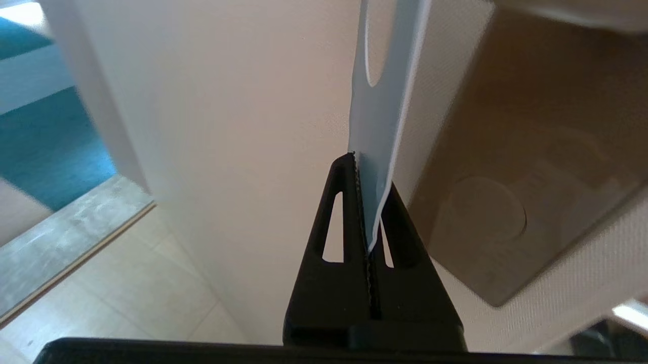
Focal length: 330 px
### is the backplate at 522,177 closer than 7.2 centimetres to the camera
No

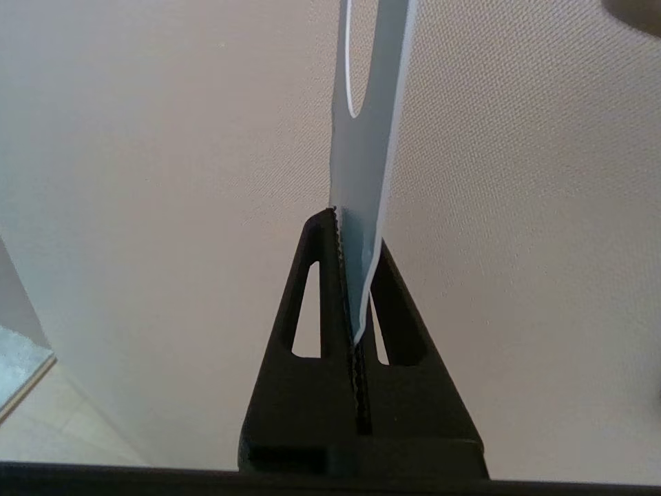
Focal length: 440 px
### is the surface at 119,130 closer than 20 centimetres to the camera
No

